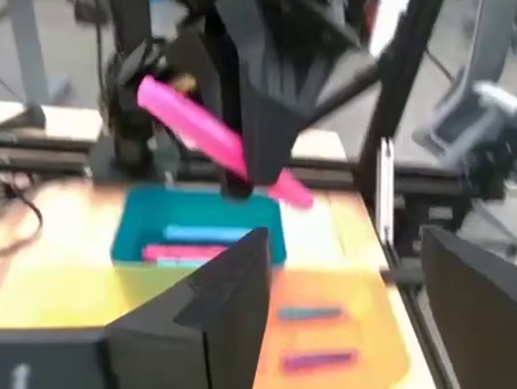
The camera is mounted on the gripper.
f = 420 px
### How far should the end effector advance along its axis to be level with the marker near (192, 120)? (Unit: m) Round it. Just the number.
0.06

